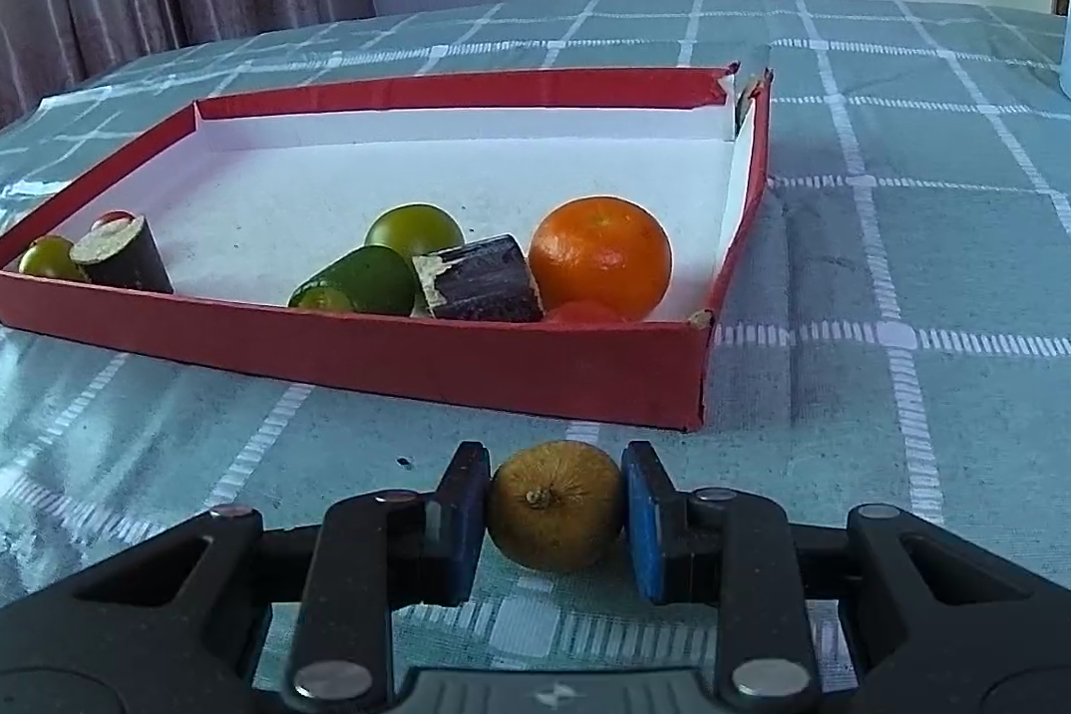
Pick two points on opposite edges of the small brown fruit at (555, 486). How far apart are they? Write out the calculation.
True size ≈ 2.3 cm
Endpoints: (555, 441), (555, 571)
Apparent size = 571 - 441 = 130 px
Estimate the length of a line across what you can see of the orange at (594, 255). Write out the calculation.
True size ≈ 4.2 cm
Endpoints: (529, 247), (671, 265)
Apparent size = √((671 - 529)² + (265 - 247)²) = 143 px
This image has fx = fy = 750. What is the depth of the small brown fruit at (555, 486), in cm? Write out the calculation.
Distance from the camera = focal length × true size / apparent size = 750 × 2.3 / 130 = 13.3 cm
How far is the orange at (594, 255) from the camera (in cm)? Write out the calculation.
Distance from the camera = focal length × true size / apparent size = 750 × 4.2 / 143 = 22.0 cm
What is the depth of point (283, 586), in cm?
8.6
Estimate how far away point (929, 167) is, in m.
0.302
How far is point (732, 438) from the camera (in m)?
0.187
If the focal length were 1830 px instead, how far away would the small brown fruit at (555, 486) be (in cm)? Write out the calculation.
Distance from the camera = focal length × true size / apparent size = 1830 × 2.3 / 130 = 32.4 cm
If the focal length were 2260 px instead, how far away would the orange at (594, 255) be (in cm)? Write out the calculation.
Distance from the camera = focal length × true size / apparent size = 2260 × 4.2 / 143 = 66.4 cm
